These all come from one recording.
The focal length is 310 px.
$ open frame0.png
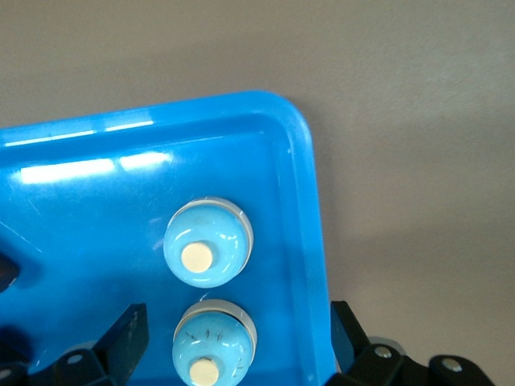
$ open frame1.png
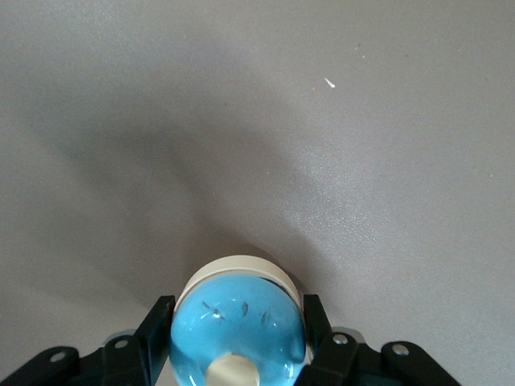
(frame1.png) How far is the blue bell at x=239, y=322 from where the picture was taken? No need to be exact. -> 12 cm
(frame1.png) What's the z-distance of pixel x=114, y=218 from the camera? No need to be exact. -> 15 cm
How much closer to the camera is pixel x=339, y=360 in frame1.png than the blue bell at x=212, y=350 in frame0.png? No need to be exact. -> 11 cm
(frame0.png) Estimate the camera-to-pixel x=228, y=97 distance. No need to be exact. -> 19 cm
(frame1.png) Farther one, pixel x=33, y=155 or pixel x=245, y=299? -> pixel x=33, y=155
